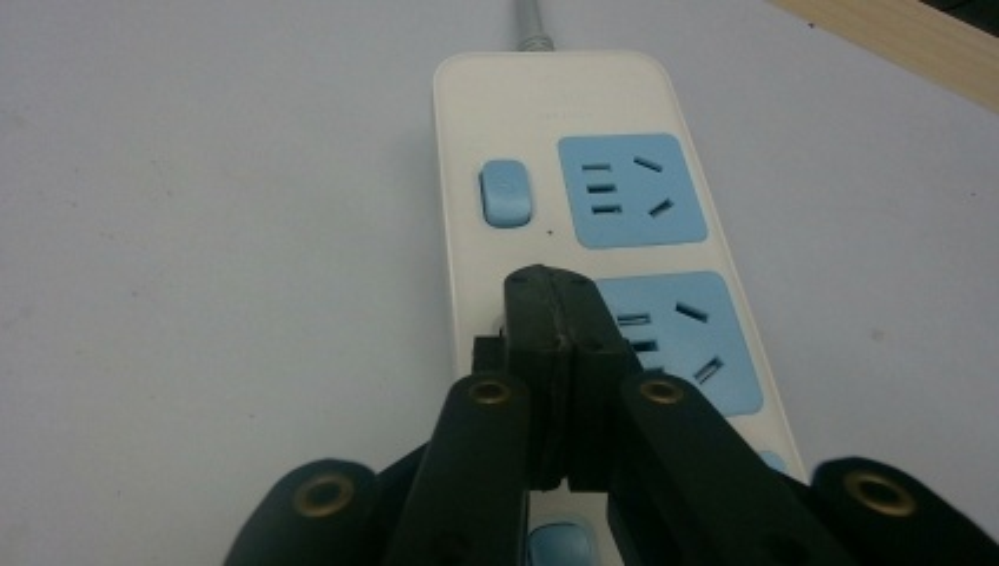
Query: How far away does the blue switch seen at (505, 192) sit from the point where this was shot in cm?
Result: 12.5 centimeters.
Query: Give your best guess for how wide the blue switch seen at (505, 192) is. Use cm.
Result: 1.2 centimeters.
